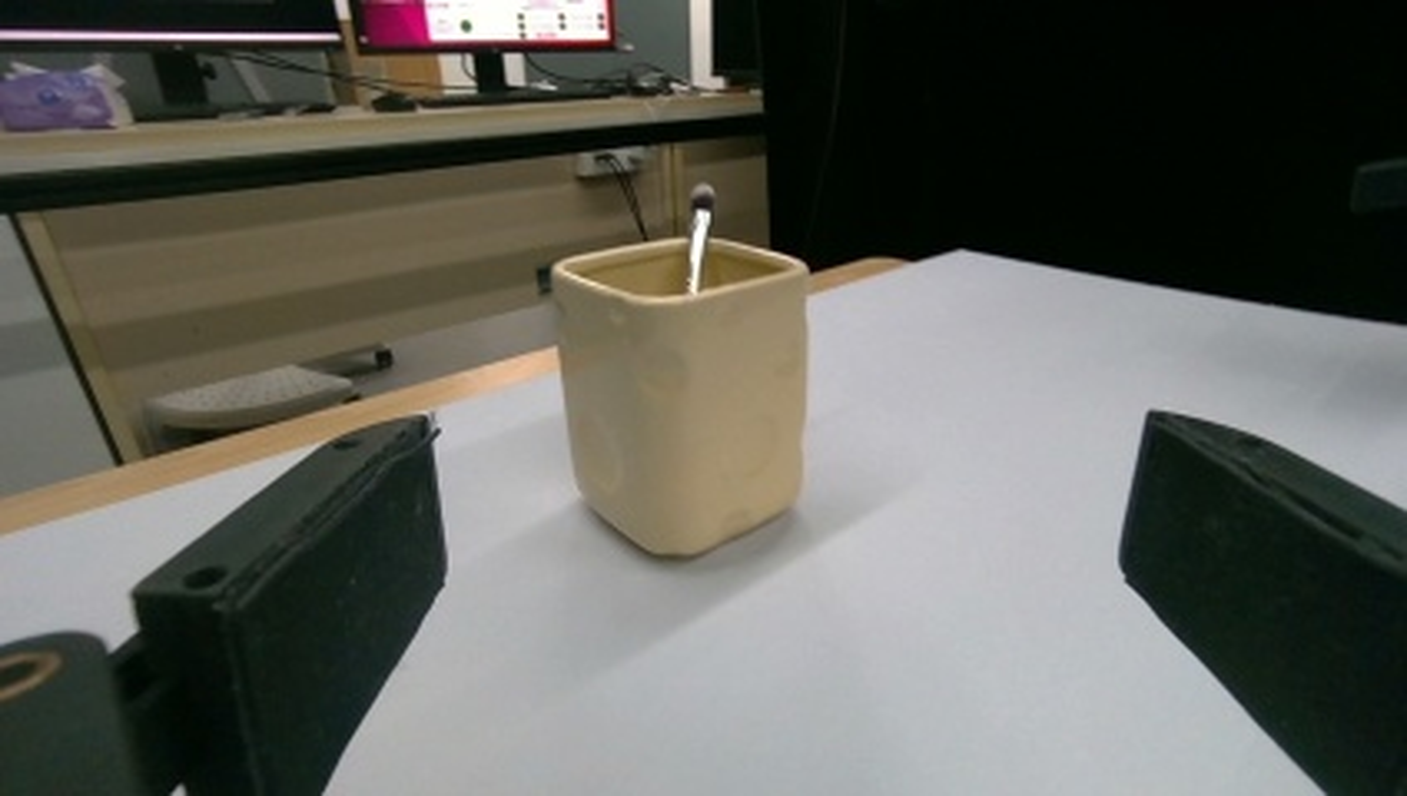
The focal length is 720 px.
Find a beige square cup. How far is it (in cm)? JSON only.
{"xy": [681, 363], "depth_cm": 24.5}
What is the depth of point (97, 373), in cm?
115.4
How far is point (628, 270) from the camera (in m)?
0.307
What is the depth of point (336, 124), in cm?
120.9
